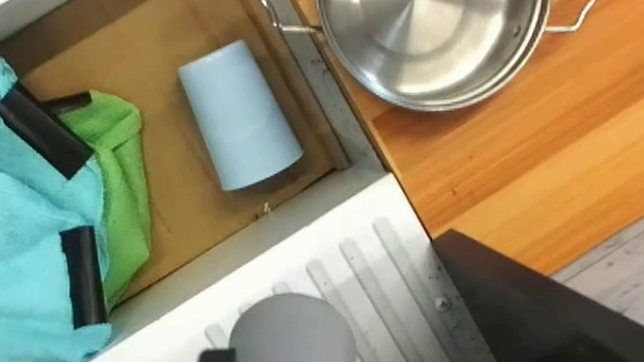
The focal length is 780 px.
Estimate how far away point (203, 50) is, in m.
0.414
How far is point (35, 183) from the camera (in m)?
0.388
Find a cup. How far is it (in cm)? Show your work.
Position in the image: (243, 125)
Endpoints: (209, 55), (267, 179)
Size in the image = √((267 − 209)² + (179 − 55)²) = 137 px
Physical size ≈ 6.6 cm
Depth = focal length × physical size / size in the image = 780 × 6.6 / 137 = 37.6 cm
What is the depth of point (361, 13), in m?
0.325
